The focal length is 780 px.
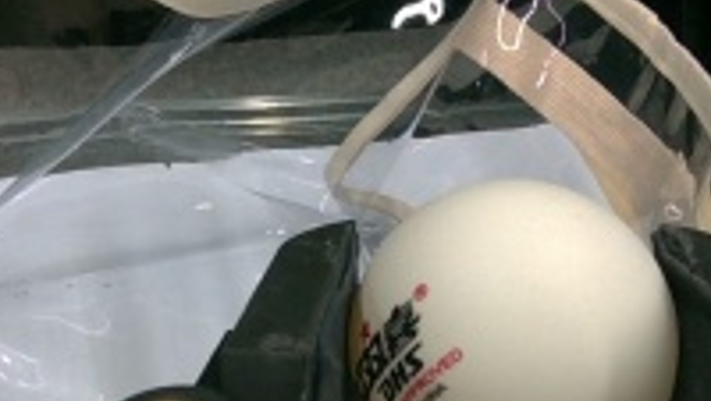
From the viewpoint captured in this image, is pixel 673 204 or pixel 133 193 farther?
pixel 133 193

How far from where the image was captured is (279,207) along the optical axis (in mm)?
405

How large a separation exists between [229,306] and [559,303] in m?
0.302

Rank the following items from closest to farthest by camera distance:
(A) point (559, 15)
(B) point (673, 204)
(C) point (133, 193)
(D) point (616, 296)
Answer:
1. (D) point (616, 296)
2. (B) point (673, 204)
3. (A) point (559, 15)
4. (C) point (133, 193)

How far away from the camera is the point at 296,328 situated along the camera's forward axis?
77 millimetres

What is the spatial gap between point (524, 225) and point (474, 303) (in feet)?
0.037

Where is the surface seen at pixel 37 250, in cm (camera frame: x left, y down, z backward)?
(14.4, 2.3, -37.0)

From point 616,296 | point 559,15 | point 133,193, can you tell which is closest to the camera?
point 616,296

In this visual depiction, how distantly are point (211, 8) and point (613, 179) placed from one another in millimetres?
167

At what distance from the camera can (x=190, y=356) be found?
13.70 inches

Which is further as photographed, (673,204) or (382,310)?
(673,204)

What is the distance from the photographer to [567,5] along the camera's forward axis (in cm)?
30.4

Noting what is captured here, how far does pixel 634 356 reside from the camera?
0.080 meters

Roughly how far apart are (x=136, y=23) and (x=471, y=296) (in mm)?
191

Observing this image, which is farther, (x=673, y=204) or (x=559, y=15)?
(x=559, y=15)

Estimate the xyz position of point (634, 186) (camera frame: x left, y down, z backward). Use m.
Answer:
(-0.104, -0.005, -0.280)

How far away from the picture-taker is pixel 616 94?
292 millimetres

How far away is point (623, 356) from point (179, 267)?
319mm

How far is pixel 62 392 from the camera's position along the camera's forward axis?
330 mm

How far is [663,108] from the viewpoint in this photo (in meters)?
0.260

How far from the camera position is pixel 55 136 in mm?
284

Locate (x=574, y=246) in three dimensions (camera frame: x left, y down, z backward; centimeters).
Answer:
(-2.4, 0.5, -8.4)

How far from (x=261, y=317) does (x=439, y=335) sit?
0.019 metres
